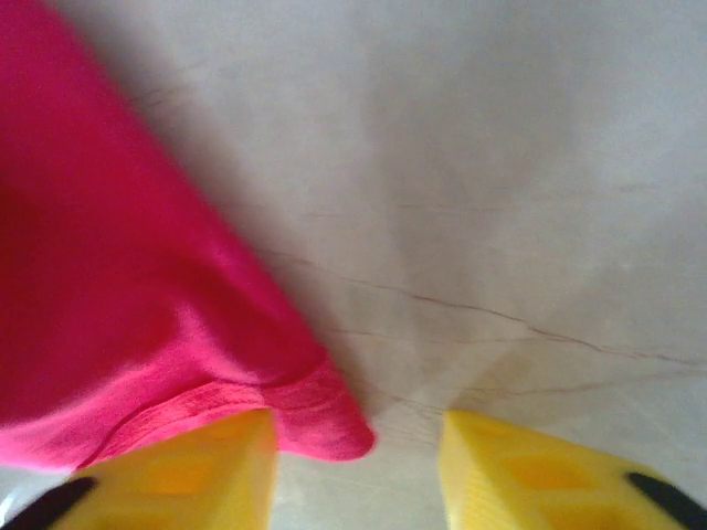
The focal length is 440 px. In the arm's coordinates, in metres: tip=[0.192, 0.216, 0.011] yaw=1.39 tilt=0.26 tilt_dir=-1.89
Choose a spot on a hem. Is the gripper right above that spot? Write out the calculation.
Hem: at (322, 414)
Where the gripper would land: (355, 430)
Error right in the picture ≈ -0.006 m
Error up in the picture ≈ 0.008 m
Picture right, in the arm's axes = (cos(yaw), sin(yaw)) = (cos(1.39), sin(1.39)) = (0.180, 0.984)
Picture up, in the arm's axes = (-sin(yaw), cos(yaw)) = (-0.984, 0.180)
Move = error right * picture right + error up * picture up = -0.006 * (0.180, 0.984) + 0.008 * (-0.984, 0.180) = (-0.009, -0.004) m
Target = tip + move = (0.192, 0.216) + (-0.009, -0.004) = (0.183, 0.212) m
Length of the move = sqrt((-0.009)^2 + (-0.004)^2) = 0.010 m
Lined up (within 0.02 m)? 0.010 < 0.02, so yes
